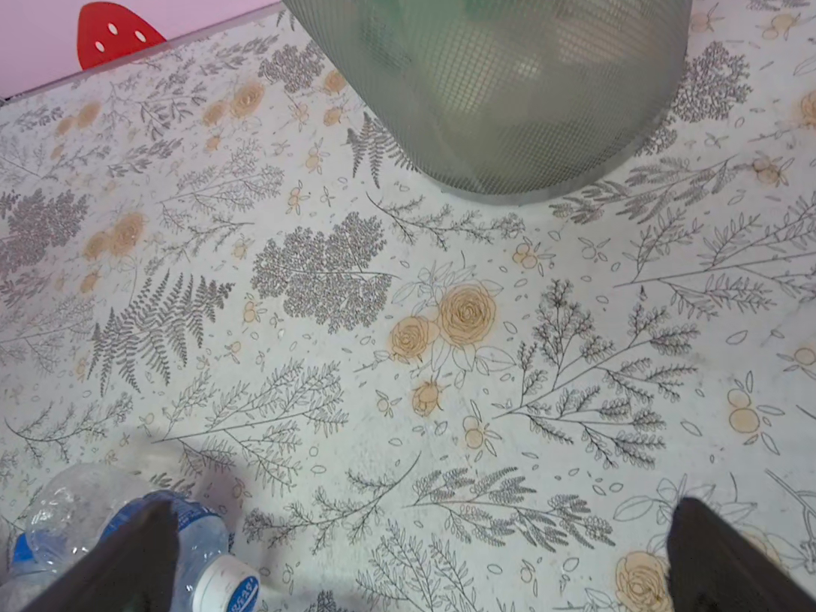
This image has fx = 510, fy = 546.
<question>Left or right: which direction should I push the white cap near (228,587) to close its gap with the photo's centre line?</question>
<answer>right</answer>
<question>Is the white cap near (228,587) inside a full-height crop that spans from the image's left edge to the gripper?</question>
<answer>yes</answer>
